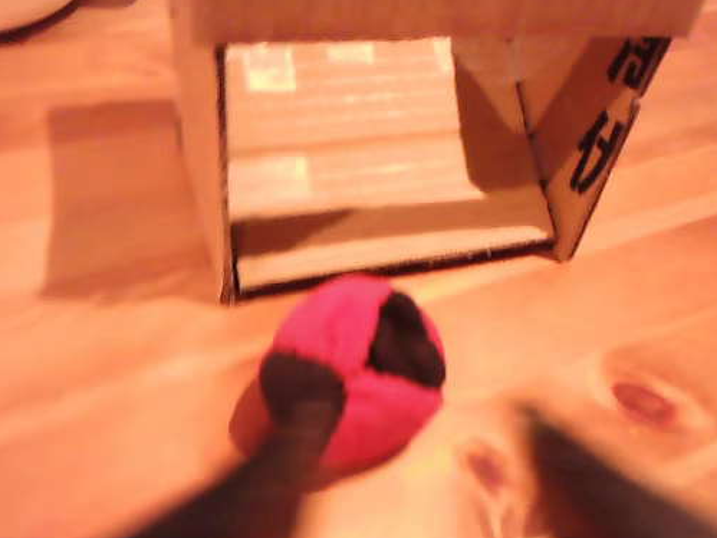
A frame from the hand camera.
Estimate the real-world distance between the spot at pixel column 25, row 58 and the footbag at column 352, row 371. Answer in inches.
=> roughly 11 in
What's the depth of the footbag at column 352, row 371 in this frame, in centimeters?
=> roughly 18 cm
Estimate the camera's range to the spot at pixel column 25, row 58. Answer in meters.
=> roughly 0.35 m
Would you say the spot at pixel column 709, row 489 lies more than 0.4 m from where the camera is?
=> nope
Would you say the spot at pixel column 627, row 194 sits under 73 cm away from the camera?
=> yep
